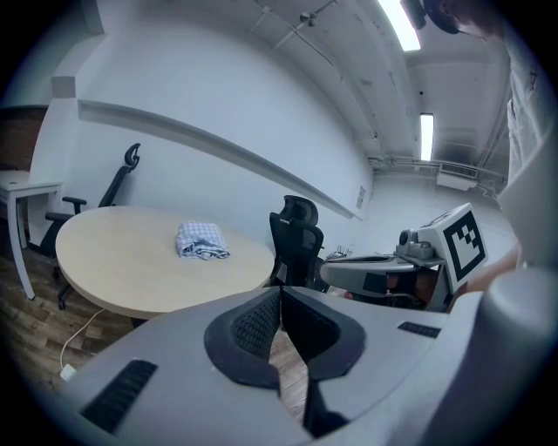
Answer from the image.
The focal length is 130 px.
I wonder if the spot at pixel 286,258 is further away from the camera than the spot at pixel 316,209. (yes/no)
yes
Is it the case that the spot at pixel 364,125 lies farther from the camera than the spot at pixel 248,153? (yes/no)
yes
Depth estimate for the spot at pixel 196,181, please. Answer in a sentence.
The camera is separated from the spot at pixel 196,181 by 1.15 m.
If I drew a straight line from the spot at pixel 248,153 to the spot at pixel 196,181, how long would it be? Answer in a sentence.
The direct distance between the spot at pixel 248,153 and the spot at pixel 196,181 works out to 0.62 m.
